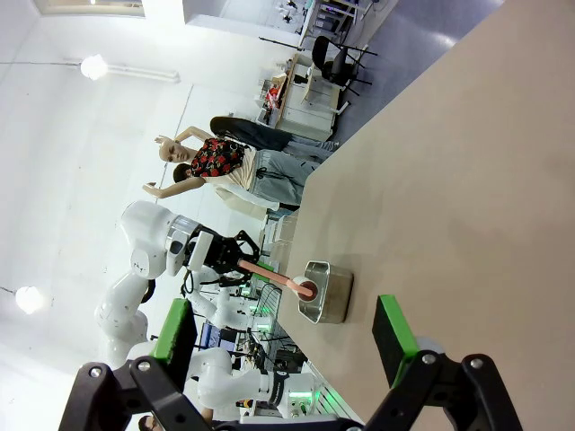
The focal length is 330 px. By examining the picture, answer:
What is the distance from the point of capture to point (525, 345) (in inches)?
8.56

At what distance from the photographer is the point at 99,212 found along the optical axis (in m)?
3.848

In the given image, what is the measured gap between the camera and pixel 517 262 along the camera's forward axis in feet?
0.840

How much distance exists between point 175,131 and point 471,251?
175.81 inches

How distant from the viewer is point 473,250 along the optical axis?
0.325 meters

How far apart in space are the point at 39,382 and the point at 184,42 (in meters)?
5.134

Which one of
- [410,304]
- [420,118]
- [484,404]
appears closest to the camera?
[484,404]

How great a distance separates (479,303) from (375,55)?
11.273ft

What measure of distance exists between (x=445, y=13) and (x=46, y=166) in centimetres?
488.9

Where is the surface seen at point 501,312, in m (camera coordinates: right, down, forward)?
(0.205, 0.089, 0.258)

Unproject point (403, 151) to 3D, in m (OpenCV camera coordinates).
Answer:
(0.204, -0.124, 0.545)

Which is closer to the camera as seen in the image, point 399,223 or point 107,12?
point 399,223

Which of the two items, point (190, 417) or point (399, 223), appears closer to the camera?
point (190, 417)

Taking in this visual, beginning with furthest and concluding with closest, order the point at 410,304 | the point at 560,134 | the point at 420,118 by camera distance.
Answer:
the point at 420,118 > the point at 410,304 > the point at 560,134

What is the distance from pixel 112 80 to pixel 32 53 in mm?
1444

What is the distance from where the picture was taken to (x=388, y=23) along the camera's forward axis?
112.69 inches

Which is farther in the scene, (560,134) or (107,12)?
(107,12)

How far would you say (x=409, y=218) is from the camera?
0.483 meters

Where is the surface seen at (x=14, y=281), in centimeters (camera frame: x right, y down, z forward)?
(-385.1, 85.3, 333.1)

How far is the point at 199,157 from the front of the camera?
2036 mm

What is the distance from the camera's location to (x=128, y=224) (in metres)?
0.649

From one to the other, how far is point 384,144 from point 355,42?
4029 mm

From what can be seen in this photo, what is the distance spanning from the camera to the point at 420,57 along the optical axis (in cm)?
209.3
